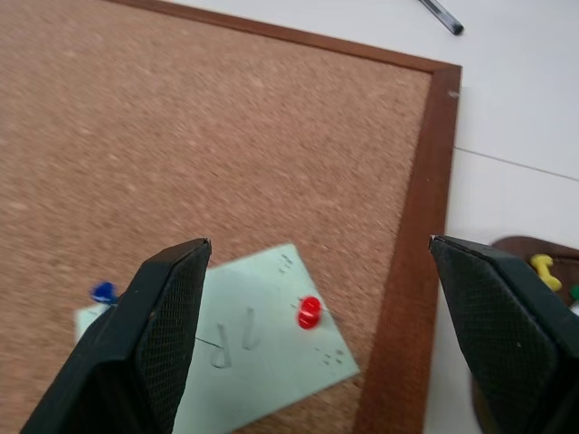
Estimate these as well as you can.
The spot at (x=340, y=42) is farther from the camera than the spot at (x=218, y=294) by thirteen centimetres.
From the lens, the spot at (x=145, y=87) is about twenty centimetres away.
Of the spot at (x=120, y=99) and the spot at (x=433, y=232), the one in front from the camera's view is the spot at (x=433, y=232).
